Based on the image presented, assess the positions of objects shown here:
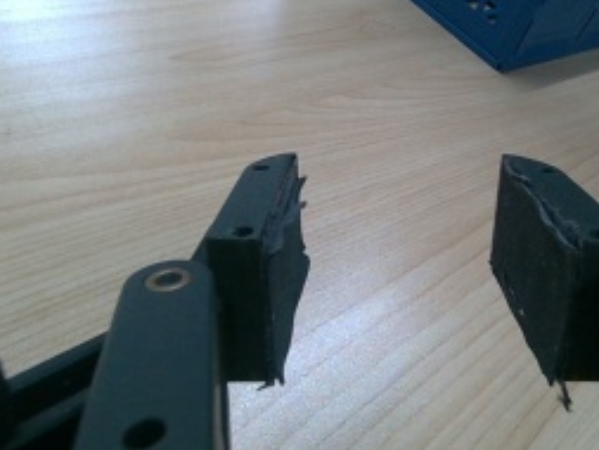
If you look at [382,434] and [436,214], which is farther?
[436,214]

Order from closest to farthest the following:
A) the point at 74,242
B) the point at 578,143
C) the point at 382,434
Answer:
the point at 382,434 < the point at 74,242 < the point at 578,143

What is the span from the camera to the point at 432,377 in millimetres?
179

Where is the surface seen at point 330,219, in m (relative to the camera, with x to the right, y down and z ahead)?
(0.014, -0.003, 0.217)

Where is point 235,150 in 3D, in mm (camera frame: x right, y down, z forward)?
(-27, -33, 233)

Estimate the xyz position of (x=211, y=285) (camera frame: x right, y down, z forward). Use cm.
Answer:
(-1.2, 0.8, 7.5)

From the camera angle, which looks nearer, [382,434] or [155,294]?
[155,294]

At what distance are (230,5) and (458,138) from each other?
0.517ft

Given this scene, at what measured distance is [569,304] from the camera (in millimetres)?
75

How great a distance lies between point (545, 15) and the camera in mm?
308

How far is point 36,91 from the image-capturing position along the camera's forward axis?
233mm

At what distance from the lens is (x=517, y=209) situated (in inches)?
3.69

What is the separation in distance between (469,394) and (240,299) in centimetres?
12.7

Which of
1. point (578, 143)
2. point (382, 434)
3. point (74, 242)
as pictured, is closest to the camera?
point (382, 434)

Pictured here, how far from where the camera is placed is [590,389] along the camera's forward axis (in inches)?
7.33

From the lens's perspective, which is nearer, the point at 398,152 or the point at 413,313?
the point at 413,313

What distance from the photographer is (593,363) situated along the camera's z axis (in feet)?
0.260

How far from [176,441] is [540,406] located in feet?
0.549

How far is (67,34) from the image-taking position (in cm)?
26.1

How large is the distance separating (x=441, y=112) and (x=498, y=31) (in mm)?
87

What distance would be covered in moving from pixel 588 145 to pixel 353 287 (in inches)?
7.85

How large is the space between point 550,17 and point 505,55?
0.038 meters

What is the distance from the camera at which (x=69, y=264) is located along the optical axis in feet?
0.603
